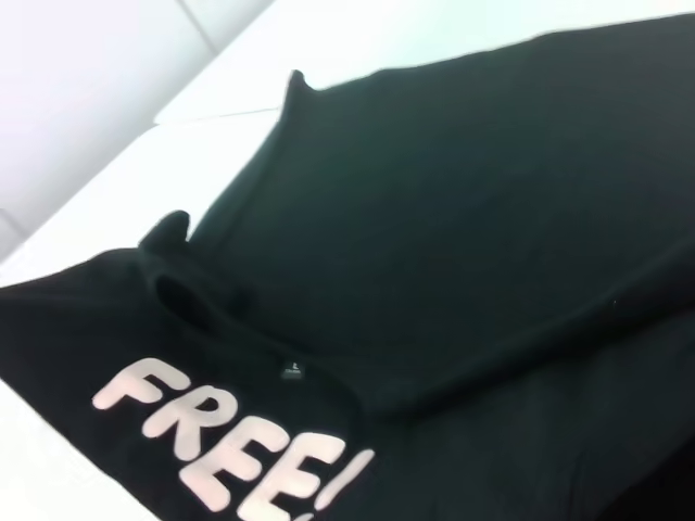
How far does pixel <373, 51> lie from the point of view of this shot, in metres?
~0.696 m
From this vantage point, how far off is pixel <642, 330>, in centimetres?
~28.8 cm
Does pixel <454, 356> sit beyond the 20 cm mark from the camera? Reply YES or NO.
YES
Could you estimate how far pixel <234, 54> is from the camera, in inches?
~38.1 in
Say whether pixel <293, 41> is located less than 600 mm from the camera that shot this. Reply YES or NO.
NO
